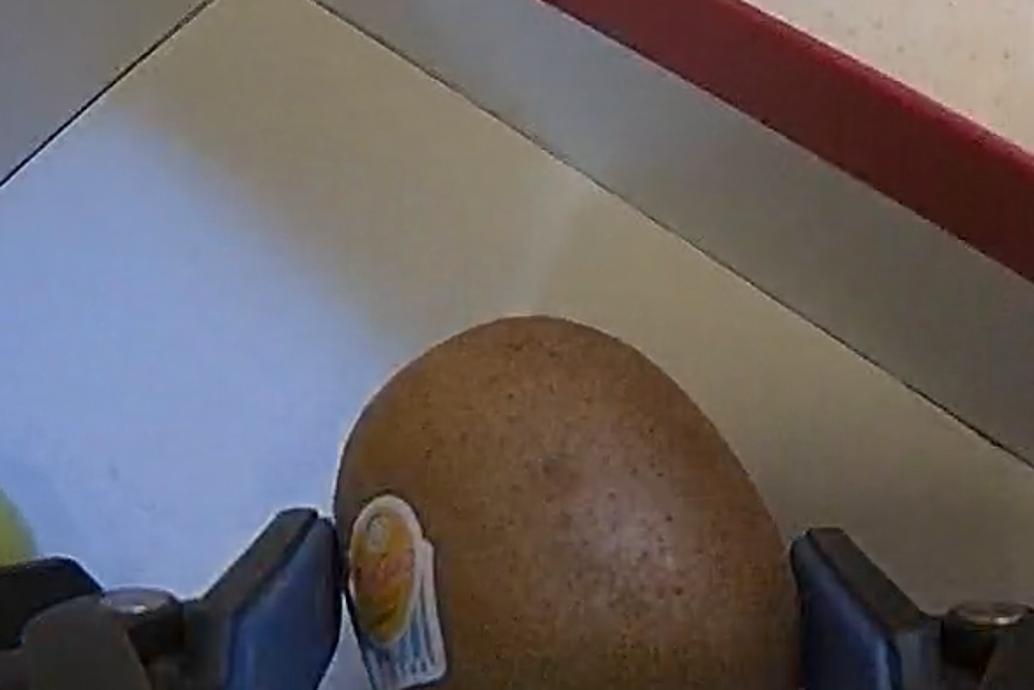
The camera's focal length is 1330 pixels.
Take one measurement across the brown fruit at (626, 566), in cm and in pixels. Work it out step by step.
Real size ≈ 3.5 cm
Endpoints: (432, 614), (777, 530)
Size in pixels = √((777 - 432)² + (614 - 530)²) = 355 px
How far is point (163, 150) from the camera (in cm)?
26.6
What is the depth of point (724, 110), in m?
0.180
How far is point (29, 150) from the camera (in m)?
0.271
